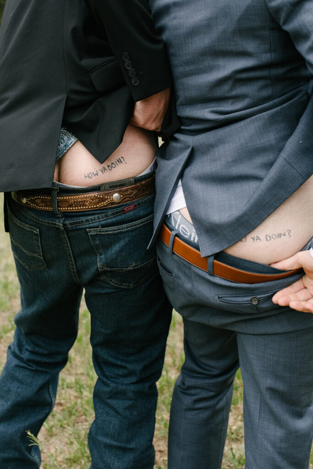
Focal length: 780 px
Prompt: Looking at this photo, would you say the jeans back pocket located at column 125, row 253 is nearer to the camera than pixel column 279, row 24?
A: Yes
B: No
Response: B

Prompt: distance camera the brown tooled leather belt located at column 87, row 198
A: 179 cm
B: 111 cm
Response: A

Prompt: Tell me if the belt loop located at column 55, row 199 is nearer to the camera than 120 cm.
A: No
B: Yes
Response: A

Prompt: camera to the dress pants back pocket located at column 248, row 301 distance pls
A: 169 cm
B: 296 cm
C: 518 cm
D: 907 cm
Response: A

Prompt: How far is pixel column 56, row 297 from where the picture was taken?
A: 197 cm
B: 97 cm
C: 805 cm
D: 398 cm
Response: A

Prompt: the depth at pixel column 130, row 63?
A: 86 cm
B: 171 cm
Response: B

Prompt: Distance of pixel column 53, row 154 from camera < 400 cm?
A: No
B: Yes
Response: B

